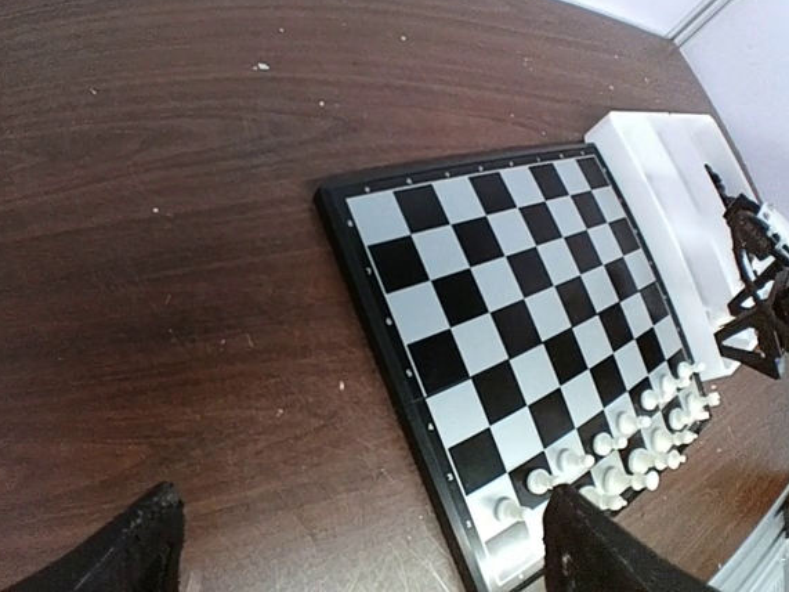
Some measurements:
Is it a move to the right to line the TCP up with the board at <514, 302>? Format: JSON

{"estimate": true}

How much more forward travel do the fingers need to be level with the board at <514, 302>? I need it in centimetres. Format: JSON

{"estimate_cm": 20.1}

